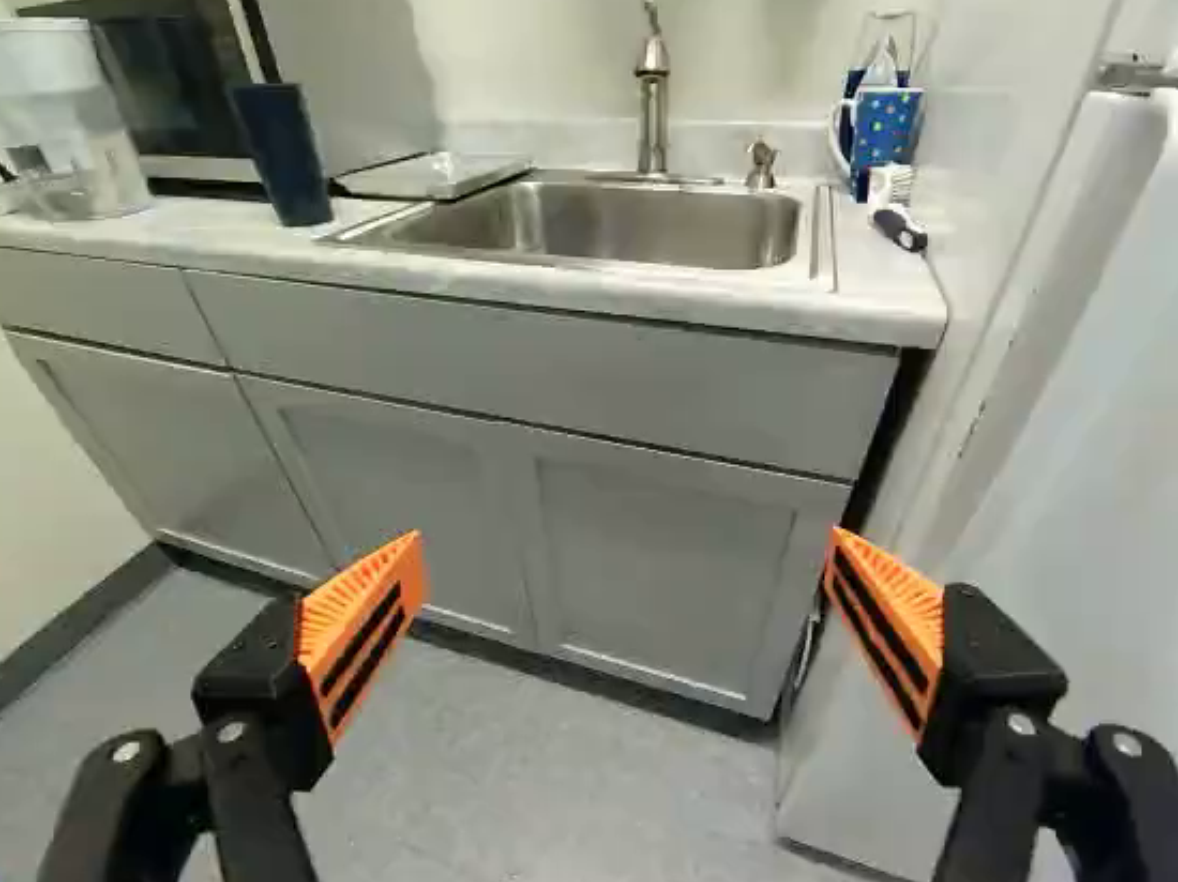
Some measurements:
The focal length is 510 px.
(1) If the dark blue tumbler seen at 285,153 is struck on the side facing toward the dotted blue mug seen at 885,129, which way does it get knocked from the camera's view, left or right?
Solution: left
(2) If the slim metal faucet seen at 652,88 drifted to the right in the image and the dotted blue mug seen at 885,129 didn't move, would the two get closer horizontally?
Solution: yes
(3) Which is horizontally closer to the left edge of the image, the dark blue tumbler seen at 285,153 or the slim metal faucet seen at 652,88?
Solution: the dark blue tumbler
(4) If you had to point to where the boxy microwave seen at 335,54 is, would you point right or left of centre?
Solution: left
